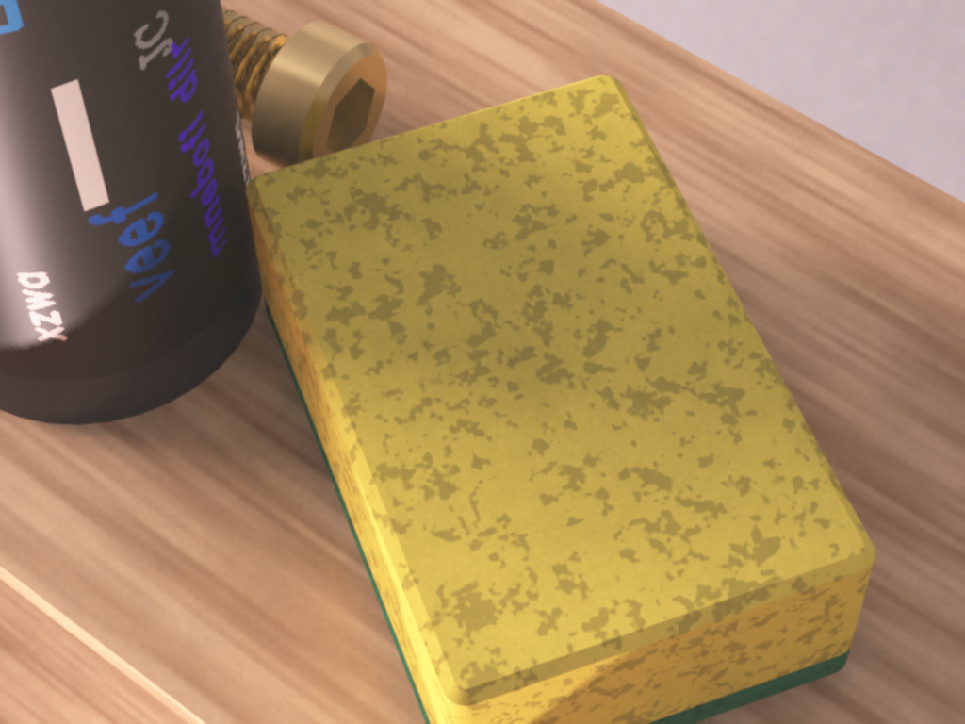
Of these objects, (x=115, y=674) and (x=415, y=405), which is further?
(x=115, y=674)

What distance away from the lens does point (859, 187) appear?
44.3cm

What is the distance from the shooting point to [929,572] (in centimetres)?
39.2

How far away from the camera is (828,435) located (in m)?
0.409

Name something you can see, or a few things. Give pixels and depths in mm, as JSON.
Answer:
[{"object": "sponge", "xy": [555, 422], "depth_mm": 364}]

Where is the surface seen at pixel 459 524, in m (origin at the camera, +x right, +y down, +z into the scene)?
(-0.004, 0.027, 0.353)

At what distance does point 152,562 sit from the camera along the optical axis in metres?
0.396

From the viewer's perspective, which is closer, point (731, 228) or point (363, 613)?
point (363, 613)

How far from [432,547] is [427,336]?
0.138 feet

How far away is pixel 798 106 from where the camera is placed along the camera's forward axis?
2.017 metres

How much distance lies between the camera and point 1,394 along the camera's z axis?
0.410 meters

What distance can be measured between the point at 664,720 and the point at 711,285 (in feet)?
0.251

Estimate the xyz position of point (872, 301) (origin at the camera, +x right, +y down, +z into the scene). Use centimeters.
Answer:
(7.7, -1.2, 42.7)

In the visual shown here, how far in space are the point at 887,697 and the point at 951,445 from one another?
55mm

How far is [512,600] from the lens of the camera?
1.131ft

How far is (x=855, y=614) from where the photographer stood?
363 mm

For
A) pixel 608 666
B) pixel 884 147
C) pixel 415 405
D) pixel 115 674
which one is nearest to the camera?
pixel 608 666

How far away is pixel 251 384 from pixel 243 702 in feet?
0.223
